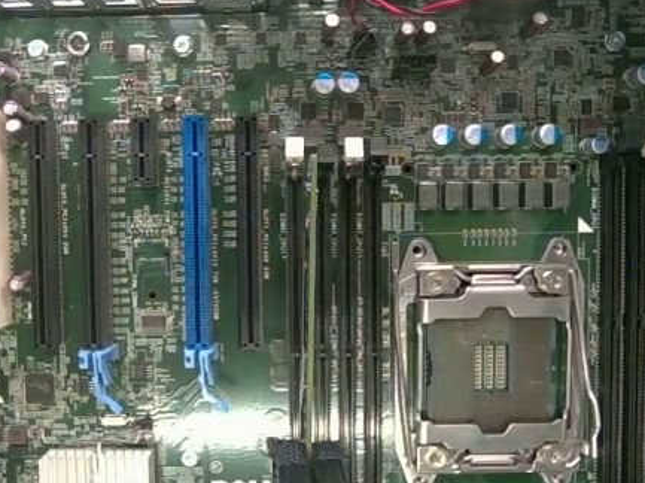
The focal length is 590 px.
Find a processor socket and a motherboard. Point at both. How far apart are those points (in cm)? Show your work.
Processor socket: pixel (493, 394), depth ≈ 23.4 cm
Motherboard: pixel (414, 242), depth ≈ 23.5 cm
Gap in the image plane ≈ 6.9 cm
Depth gap = 23.5 − 23.4 = 0.1 cm
Distance = √(gap in the image plane² + depth gap²) = √(6.9² + 0.1²) = 6.9 cm
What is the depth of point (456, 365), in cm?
23.4
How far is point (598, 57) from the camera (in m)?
0.232
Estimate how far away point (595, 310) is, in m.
0.235
